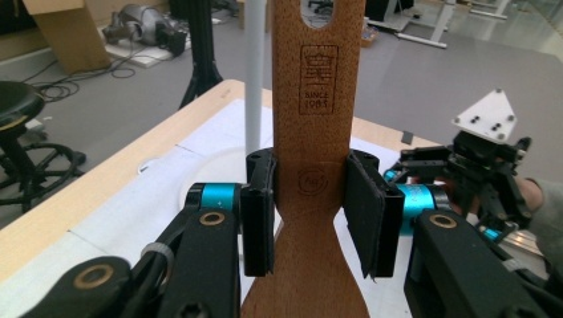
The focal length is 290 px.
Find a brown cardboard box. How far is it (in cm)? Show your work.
Pixel: (61, 16)
Edge pixels: (48, 41), (92, 22)
Size in pixels = √((92 - 48)² + (41 - 22)²) = 48 px
Real size ≈ 27.3 cm
Distance = focal length × real size / size in pixels = 290 × 27.3 / 48 = 164.9 cm
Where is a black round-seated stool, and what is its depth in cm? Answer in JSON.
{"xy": [33, 180], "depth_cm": 107.1}
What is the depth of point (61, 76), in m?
1.873
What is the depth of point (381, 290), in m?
0.340
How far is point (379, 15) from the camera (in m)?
3.161
